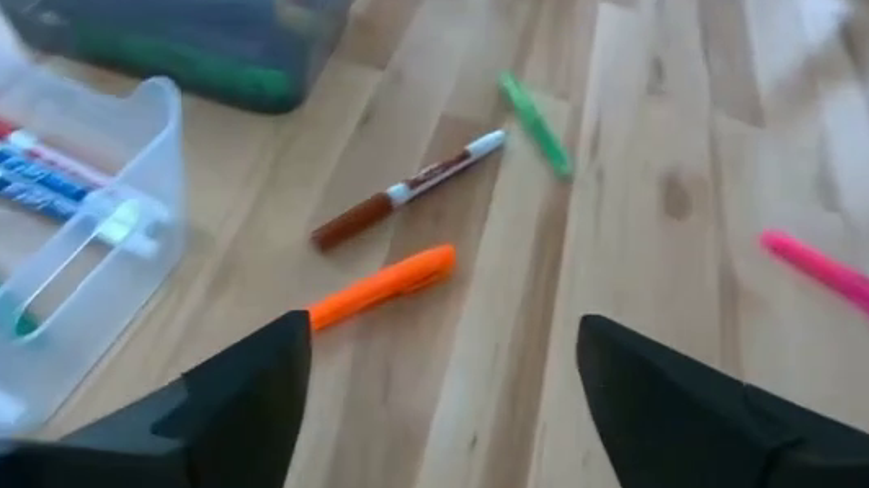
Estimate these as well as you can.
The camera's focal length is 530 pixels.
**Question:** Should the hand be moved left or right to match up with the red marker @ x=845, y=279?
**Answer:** right

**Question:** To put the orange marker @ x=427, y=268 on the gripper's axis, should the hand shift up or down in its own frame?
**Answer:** down

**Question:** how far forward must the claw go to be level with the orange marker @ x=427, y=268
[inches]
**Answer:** around 5.5 inches

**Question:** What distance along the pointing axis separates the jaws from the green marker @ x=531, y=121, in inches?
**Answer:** around 9.6 inches

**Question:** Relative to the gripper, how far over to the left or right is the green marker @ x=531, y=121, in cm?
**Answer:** 6.7 centimeters right

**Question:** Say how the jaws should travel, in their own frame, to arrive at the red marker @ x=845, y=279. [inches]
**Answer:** 9.4 inches right; 2.4 inches down; 7.0 inches forward

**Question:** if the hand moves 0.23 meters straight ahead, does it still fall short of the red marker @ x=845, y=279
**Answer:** nope

